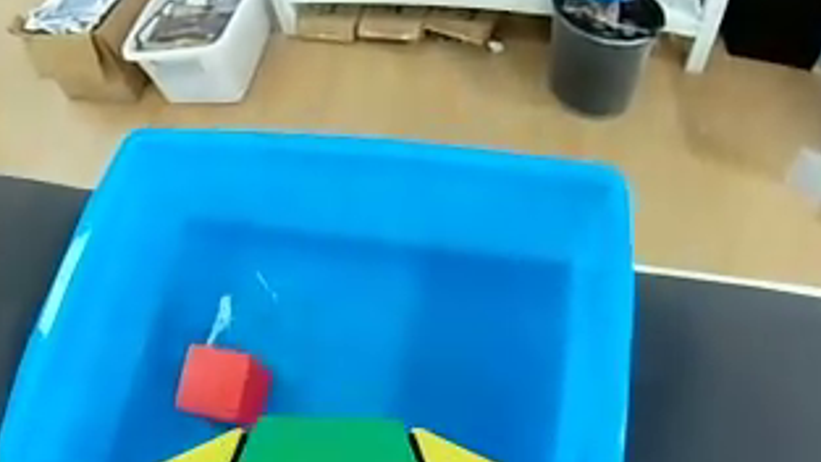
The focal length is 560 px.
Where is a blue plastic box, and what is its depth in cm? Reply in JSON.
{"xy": [431, 287], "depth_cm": 25.6}
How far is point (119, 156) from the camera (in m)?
0.246
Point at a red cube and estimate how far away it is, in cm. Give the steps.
Pixel: (221, 384)
Edge pixels: (182, 374), (266, 395)
Apparent size = sqrt((266 - 182)**2 + (395 - 374)**2) = 87 px
Real size ~ 3.7 cm
Depth = focal length * real size / apparent size = 560 * 3.7 / 87 = 23.8 cm
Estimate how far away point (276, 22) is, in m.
1.472
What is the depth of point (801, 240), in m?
0.937
